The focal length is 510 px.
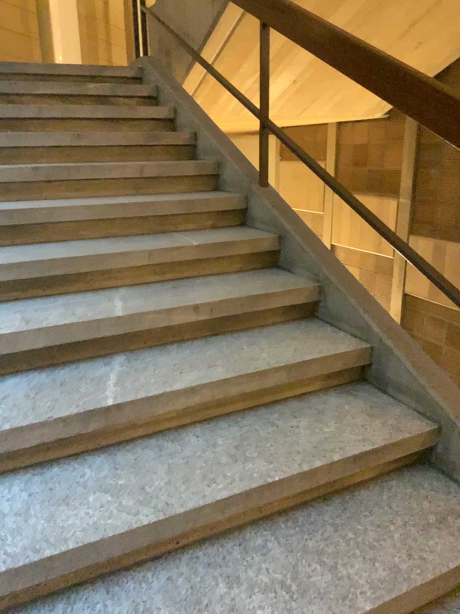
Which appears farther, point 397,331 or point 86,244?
point 86,244

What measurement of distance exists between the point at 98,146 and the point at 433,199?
323cm

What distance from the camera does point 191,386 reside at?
5.14 feet

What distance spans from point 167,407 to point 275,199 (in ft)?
4.20

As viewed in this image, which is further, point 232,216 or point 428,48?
point 428,48

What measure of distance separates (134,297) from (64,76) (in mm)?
2105

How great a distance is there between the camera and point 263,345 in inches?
72.5

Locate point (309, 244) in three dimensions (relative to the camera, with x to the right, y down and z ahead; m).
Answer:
(0.34, -0.24, 2.17)

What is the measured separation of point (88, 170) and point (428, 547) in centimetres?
215

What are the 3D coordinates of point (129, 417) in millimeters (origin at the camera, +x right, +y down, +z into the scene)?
(-292, 343, 1495)

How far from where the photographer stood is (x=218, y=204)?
251 centimetres

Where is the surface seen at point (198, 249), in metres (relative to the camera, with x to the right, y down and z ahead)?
(-0.13, -0.21, 2.16)

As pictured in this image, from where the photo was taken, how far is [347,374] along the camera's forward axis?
185 cm

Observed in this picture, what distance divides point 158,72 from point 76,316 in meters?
2.46

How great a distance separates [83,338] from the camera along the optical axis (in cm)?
172

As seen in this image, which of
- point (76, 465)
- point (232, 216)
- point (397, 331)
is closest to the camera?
point (76, 465)

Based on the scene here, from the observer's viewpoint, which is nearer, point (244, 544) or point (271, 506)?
point (244, 544)

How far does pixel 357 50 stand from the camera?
5.73 ft

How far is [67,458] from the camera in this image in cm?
144

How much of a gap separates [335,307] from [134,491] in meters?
1.07

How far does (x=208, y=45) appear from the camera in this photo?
3.31 metres

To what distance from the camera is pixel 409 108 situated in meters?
1.57

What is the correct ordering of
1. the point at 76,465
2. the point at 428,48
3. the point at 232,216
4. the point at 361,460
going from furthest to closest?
the point at 428,48 > the point at 232,216 > the point at 361,460 > the point at 76,465
